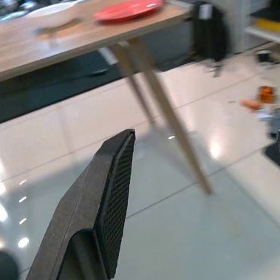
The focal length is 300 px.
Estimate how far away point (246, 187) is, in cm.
105.4
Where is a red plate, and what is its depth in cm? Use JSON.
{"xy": [127, 8], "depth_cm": 87.6}
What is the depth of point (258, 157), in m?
1.169
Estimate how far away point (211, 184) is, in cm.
109.5
